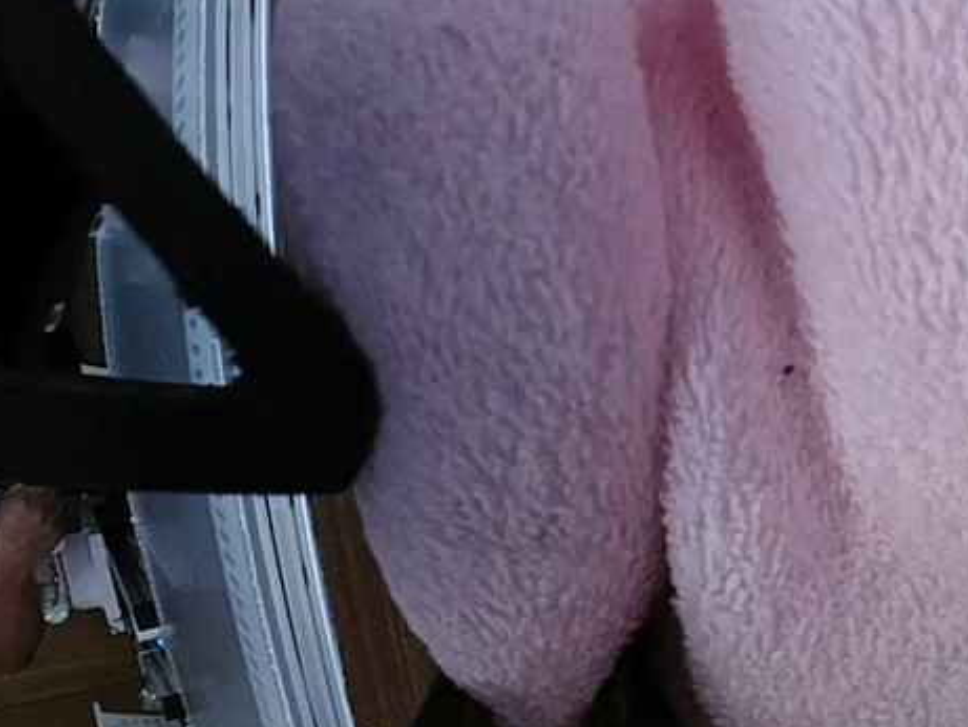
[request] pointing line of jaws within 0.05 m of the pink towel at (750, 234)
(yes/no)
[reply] No
